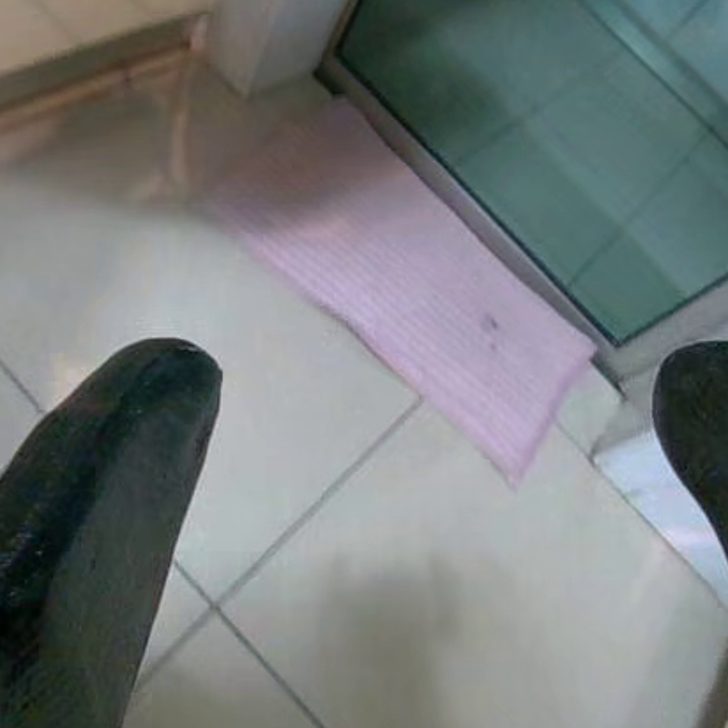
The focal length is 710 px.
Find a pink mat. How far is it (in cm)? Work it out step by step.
Position in the image: (405, 283)
Endpoints: (265, 147), (555, 411)
Span in the image = √((555 − 265)² + (411 − 147)²) = 392 px
Physical span ≈ 54.5 cm
Depth = focal length × physical span / span in the image = 710 × 54.5 / 392 = 98.7 cm
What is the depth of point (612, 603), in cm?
90.9
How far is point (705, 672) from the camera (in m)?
0.925
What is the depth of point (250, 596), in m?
0.752
